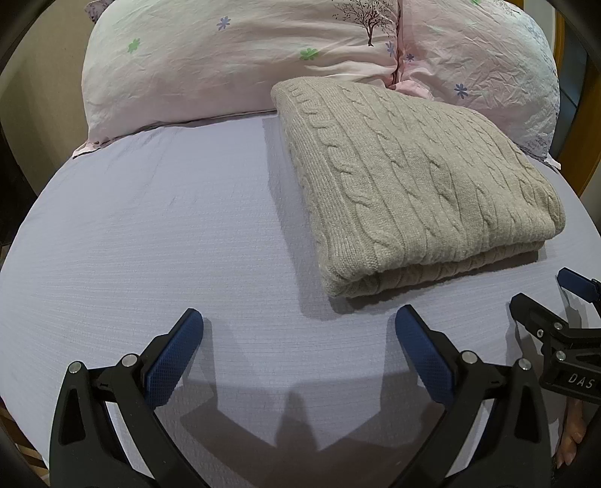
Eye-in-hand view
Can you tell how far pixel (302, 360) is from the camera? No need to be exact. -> 10 centimeters.
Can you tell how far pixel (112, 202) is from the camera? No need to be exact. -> 18 centimeters.
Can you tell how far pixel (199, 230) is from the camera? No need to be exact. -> 15 centimeters.
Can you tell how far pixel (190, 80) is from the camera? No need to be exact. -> 20 centimeters.
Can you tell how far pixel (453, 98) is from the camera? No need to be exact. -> 24 centimeters.
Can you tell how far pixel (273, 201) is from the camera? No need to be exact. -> 17 centimeters.
